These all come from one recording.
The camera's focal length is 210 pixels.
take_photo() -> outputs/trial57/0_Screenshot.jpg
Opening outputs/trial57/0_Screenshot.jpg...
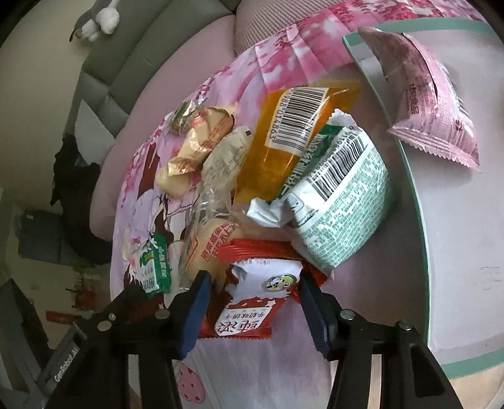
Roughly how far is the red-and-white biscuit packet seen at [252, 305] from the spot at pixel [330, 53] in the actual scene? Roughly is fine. 222 mm.
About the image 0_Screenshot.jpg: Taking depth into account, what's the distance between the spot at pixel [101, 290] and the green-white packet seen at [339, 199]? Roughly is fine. 3901 mm.
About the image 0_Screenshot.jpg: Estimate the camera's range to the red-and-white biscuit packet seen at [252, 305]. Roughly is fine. 102 mm.
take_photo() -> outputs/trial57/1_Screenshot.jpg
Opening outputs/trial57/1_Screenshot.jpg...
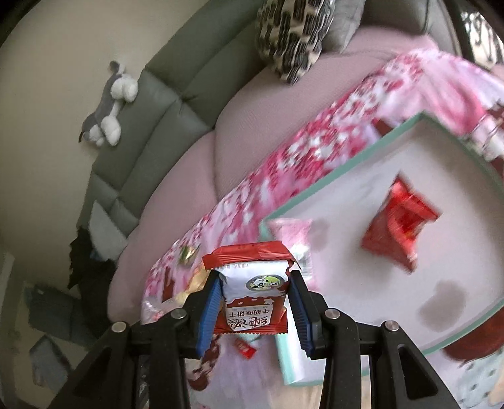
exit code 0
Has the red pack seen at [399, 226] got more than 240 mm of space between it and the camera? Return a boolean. False
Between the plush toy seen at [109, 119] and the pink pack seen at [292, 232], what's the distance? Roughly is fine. 1210 mm.
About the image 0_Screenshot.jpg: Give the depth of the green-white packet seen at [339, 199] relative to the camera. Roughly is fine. 81 mm.
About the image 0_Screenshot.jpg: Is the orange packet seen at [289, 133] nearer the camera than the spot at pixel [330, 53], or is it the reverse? The orange packet seen at [289, 133].
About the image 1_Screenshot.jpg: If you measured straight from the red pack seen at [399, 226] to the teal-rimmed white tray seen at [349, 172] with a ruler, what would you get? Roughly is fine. 117 mm.
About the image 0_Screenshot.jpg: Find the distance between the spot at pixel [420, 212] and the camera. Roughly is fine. 65 mm.
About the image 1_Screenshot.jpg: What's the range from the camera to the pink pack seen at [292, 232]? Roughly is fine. 241 mm.
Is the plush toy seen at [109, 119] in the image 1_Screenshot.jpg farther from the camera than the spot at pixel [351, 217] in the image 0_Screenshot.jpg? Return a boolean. True
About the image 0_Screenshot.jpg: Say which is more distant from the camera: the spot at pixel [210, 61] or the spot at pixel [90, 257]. The spot at pixel [90, 257].
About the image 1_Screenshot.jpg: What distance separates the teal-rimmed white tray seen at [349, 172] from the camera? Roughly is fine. 247 mm.
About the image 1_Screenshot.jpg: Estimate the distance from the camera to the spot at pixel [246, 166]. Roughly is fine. 475 mm.
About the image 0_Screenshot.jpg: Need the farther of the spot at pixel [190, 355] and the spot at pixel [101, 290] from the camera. The spot at pixel [101, 290].
